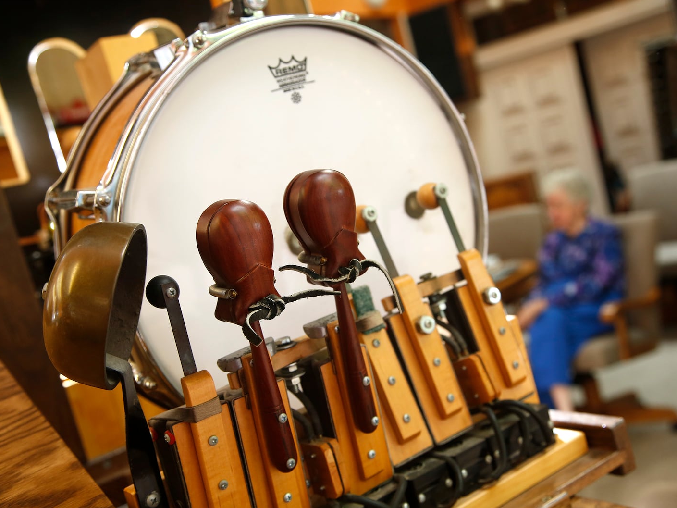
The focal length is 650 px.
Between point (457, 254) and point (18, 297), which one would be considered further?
point (18, 297)

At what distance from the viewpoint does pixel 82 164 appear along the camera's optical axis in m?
0.88

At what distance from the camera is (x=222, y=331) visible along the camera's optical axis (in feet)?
2.57

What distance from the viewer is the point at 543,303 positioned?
3028 mm

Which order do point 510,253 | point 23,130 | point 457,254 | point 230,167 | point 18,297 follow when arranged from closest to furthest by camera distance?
point 230,167
point 457,254
point 18,297
point 23,130
point 510,253

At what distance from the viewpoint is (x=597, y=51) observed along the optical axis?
21.2ft

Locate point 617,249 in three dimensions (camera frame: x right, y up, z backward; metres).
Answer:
(1.27, 0.02, -2.93)

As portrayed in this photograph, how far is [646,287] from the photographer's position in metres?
2.84

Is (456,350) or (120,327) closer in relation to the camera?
(120,327)

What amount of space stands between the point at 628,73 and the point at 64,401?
21.0 feet

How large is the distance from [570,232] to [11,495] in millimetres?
2885

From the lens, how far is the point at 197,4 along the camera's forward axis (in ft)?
4.84

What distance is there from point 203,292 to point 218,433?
202 millimetres

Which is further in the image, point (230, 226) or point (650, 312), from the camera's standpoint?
point (650, 312)

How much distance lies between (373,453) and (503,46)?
6.52 m

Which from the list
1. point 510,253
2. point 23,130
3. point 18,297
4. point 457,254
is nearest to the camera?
point 457,254

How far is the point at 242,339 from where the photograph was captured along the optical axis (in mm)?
800

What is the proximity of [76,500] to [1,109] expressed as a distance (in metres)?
1.08

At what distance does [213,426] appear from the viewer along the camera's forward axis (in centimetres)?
62

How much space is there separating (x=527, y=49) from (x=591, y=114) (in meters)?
0.93

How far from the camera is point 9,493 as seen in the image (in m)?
0.60

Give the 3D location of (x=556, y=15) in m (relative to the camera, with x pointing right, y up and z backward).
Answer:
(2.12, 2.32, -6.30)

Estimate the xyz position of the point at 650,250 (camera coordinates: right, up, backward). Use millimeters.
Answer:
(1393, 15, -2875)
